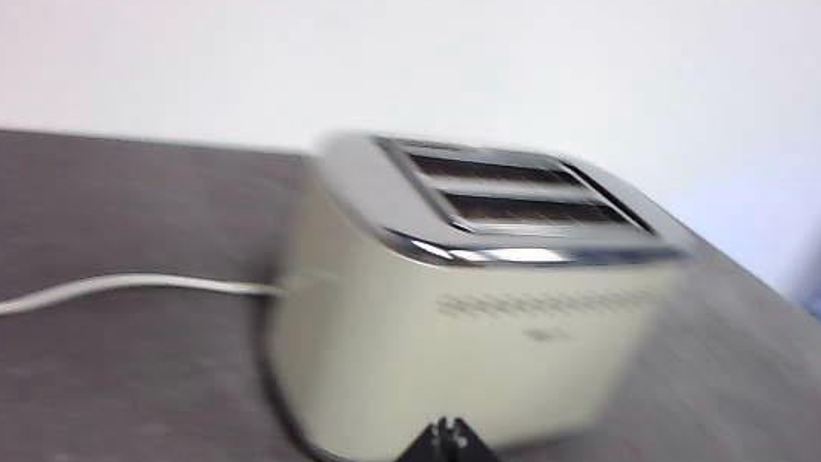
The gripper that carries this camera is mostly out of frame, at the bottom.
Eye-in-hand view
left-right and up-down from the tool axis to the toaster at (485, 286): 0.8 inches right, then 2.0 inches down.
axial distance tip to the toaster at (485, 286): 9.3 inches.
